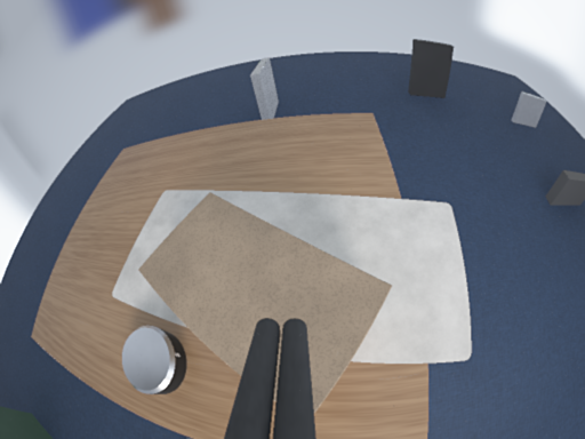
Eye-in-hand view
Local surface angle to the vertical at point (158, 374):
90 degrees
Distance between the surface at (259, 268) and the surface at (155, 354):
17.0 cm
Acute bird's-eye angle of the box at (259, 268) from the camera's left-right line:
35 degrees
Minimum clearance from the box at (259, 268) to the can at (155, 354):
4.1 cm
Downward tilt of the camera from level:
52 degrees
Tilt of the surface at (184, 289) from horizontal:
0 degrees
